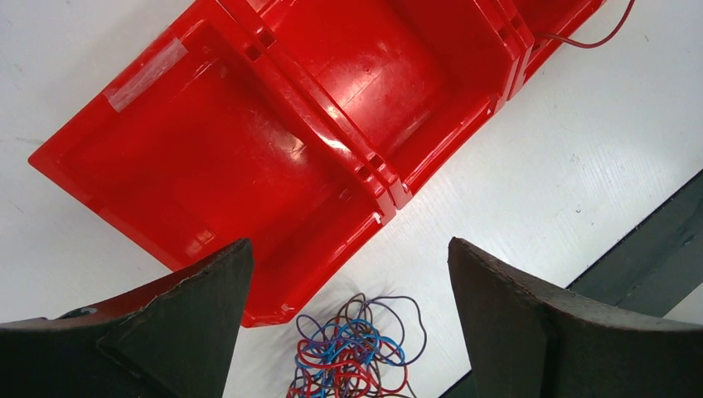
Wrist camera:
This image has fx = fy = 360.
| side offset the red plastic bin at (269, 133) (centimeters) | left by 6.5 |
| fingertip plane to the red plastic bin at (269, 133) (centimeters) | 13.1 |
